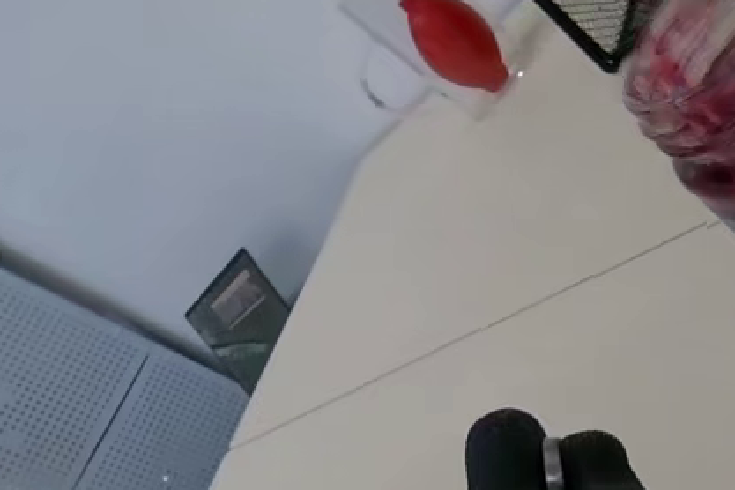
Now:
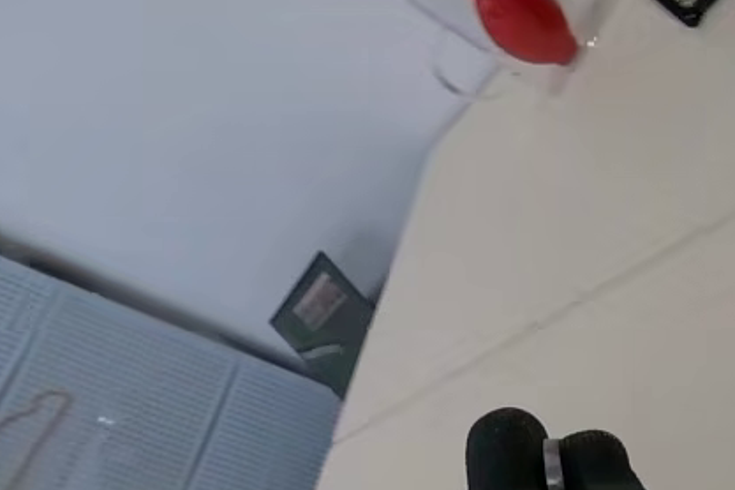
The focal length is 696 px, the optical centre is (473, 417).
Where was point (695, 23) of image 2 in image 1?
[613, 70]
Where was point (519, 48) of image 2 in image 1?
[450, 70]
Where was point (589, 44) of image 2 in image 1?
[519, 75]
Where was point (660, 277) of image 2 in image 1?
[550, 318]
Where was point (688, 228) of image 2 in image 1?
[581, 271]
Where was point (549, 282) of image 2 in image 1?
[450, 309]
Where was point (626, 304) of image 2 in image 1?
[516, 340]
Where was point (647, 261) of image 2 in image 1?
[541, 300]
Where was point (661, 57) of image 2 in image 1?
[580, 97]
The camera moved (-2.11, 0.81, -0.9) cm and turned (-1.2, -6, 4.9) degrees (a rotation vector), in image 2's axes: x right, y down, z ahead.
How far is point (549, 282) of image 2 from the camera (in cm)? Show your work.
Same point in image 1: (450, 309)
Lens distortion: small
With the camera's turn undone = (450, 309) rotated by (1.2, 6, -4.9) degrees = (513, 293)
Parallax in x = 513 - 549 = -36 px
Pixels from centre = 513 - 473 = 40 px
Depth = (focal length * move right - pixels from centre * move ahead) / parallax = (696 * (-2.11) - 40 * (-0.9)) / (-36) = (-1468.56 - (-36)) / (-36) = -1432.56 / (-36) = 39.8 cm
